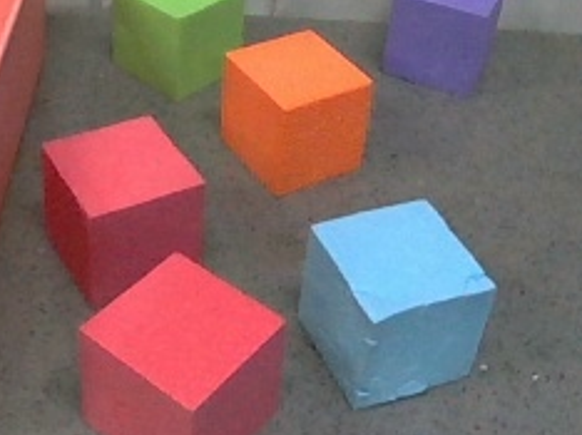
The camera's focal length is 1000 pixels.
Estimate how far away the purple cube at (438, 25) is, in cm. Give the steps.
Physical size ≈ 6.8 cm
Edge pixels: (390, 13), (494, 39)
Size in pixels = √((494 − 390)² + (39 − 13)²) = 107 px
Depth = focal length × physical size / size in pixels = 1000 × 6.8 / 107 = 63.6 cm
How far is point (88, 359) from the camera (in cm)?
39.4
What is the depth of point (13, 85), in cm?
52.7
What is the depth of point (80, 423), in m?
0.42
